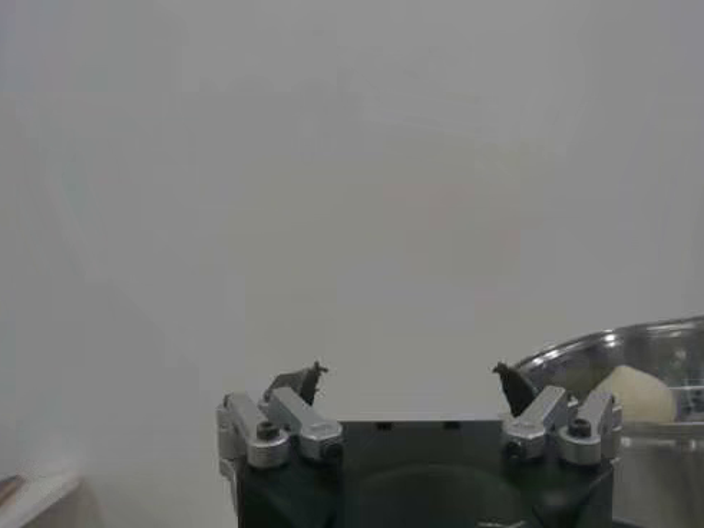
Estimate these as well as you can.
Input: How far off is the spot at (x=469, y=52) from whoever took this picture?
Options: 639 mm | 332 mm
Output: 639 mm
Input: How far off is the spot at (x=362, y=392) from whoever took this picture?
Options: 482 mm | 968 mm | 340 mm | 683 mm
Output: 683 mm
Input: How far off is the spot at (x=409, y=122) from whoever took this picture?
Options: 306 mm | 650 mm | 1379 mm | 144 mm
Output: 650 mm
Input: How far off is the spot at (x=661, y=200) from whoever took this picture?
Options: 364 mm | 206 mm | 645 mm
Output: 645 mm
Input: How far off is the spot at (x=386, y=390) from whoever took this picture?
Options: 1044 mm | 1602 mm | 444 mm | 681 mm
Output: 681 mm
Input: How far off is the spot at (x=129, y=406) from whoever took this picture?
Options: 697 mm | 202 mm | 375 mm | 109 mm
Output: 697 mm
